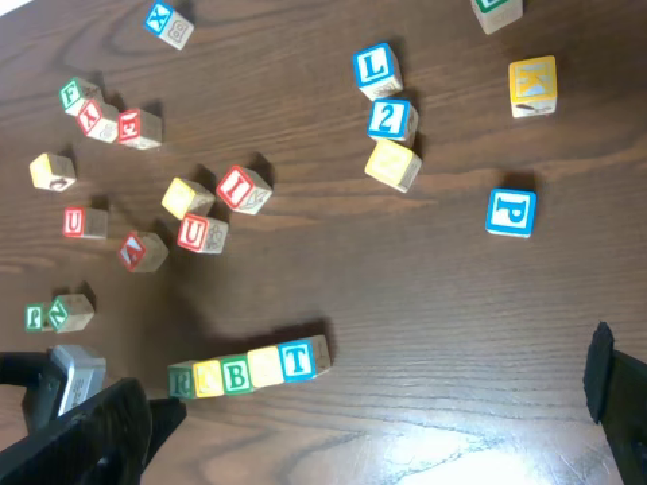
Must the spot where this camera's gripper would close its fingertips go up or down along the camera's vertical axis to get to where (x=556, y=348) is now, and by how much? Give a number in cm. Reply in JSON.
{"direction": "down", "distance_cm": 4.1}

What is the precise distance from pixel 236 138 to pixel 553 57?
0.929ft

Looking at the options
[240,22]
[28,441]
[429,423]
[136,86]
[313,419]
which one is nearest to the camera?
[28,441]

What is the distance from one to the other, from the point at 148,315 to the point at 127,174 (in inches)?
6.15

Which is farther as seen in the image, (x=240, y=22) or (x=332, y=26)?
(x=240, y=22)

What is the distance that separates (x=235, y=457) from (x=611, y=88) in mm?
435

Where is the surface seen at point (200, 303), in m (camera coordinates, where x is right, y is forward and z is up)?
(-0.119, 0.438, -0.060)

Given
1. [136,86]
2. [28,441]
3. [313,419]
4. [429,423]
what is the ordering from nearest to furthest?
[28,441] < [429,423] < [313,419] < [136,86]

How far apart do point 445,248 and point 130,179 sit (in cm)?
34.9

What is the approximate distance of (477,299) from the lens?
12.73 inches

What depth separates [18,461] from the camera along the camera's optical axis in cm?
6.5

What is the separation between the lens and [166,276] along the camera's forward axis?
459 millimetres

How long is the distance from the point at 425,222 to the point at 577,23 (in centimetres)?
18.4

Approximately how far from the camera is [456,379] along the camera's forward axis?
0.327 m

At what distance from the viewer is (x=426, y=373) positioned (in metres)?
0.337

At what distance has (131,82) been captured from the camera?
0.500 metres

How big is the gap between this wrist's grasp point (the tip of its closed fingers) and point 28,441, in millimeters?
58

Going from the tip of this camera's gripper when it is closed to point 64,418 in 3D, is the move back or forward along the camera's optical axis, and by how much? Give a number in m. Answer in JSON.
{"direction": "back", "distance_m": 0.018}

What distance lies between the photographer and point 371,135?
13.29 inches

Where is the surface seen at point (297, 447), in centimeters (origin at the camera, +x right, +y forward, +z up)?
(-2.2, 38.2, -17.8)

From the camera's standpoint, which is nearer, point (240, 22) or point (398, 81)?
point (398, 81)

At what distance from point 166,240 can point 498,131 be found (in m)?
0.335

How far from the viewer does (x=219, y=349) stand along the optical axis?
42.5 centimetres

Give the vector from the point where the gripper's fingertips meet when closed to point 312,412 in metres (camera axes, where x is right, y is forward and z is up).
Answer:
(-0.016, 0.283, -0.112)

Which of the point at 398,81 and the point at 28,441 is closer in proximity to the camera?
the point at 28,441

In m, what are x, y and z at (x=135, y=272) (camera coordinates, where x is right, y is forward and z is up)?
(-0.198, 0.478, -0.032)

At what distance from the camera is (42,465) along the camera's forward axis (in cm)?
6.7
